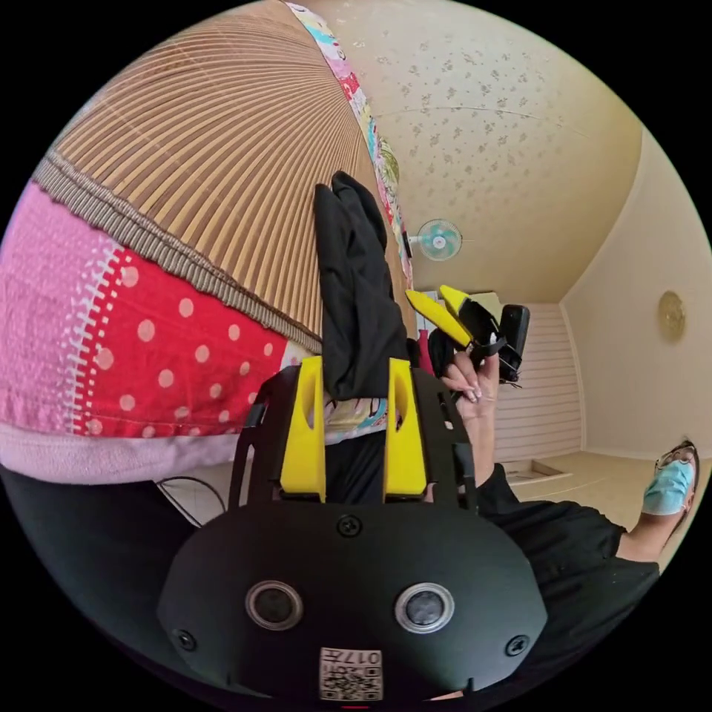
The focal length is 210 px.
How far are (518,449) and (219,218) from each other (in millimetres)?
3962

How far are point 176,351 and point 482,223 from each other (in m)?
2.897

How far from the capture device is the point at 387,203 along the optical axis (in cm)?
115.4

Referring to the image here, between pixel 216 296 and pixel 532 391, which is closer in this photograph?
pixel 216 296

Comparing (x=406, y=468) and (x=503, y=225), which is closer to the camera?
(x=406, y=468)

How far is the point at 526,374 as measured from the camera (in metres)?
2.871

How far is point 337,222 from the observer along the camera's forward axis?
248 mm

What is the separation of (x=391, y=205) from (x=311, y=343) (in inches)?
66.03

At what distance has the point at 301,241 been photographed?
8.29 inches

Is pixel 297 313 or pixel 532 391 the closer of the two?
pixel 297 313

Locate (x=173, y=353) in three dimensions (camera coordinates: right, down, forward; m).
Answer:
(-0.108, -0.007, 0.092)

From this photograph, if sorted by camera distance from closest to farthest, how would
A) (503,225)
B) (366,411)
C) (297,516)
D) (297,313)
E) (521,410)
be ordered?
1. (297,516)
2. (297,313)
3. (366,411)
4. (503,225)
5. (521,410)

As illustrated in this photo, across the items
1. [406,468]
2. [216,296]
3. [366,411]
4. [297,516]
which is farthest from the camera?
[366,411]

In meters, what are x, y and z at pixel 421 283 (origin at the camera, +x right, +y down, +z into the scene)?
(0.965, -1.271, 3.067)

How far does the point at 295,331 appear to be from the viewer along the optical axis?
0.641 feet

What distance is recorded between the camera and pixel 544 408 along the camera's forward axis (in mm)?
2655

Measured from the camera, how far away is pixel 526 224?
5.592 feet

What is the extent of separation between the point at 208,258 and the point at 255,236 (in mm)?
55

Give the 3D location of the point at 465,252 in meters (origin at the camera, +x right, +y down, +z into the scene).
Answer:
(1.415, -1.508, 2.378)

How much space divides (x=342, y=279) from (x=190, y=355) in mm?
196

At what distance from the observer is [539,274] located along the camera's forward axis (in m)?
2.422

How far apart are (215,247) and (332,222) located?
0.178 m

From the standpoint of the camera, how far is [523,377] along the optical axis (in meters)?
2.881
